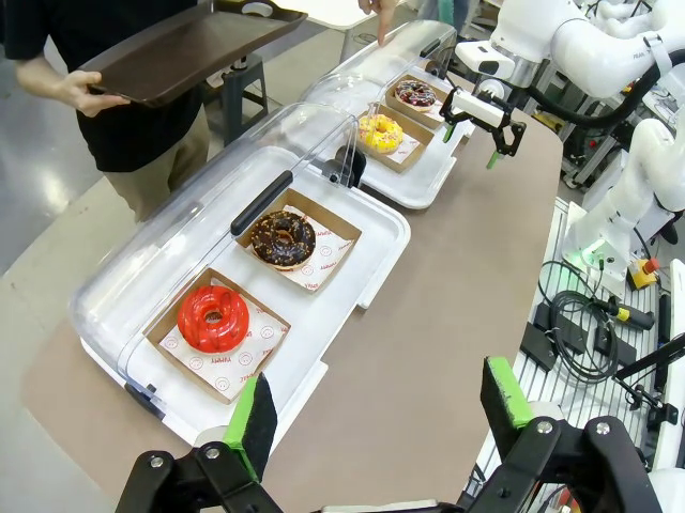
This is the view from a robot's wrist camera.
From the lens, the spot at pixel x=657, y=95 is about 172 cm away.
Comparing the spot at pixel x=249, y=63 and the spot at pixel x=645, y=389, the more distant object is the spot at pixel x=249, y=63.
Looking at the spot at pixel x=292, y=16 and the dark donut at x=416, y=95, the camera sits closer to the spot at pixel x=292, y=16.
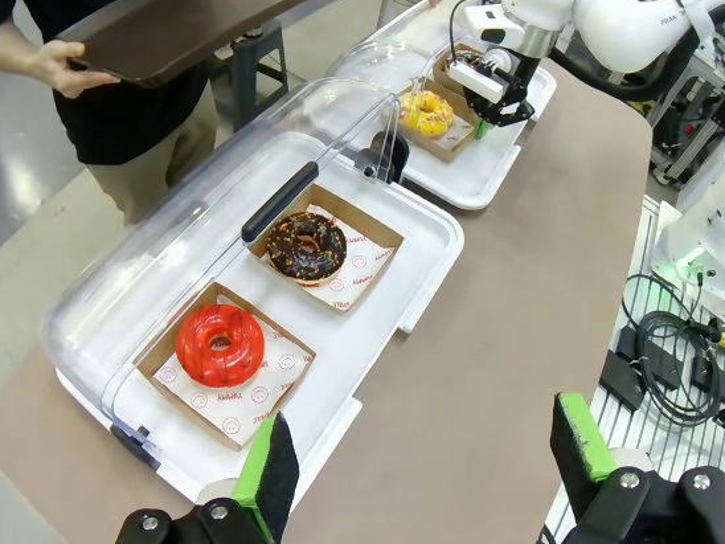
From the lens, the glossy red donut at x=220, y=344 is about 48 cm away.
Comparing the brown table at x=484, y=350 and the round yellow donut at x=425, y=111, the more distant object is the round yellow donut.
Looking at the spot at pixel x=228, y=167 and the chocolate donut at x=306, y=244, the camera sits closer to the spot at pixel x=228, y=167.
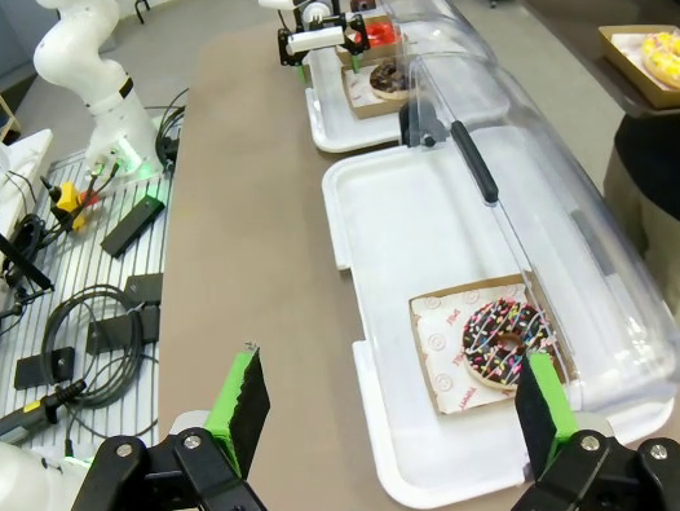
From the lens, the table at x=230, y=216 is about 66 cm away.
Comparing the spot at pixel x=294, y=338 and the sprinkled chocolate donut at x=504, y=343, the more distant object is the spot at pixel x=294, y=338.
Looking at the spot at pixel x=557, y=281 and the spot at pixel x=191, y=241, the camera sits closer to the spot at pixel x=557, y=281.
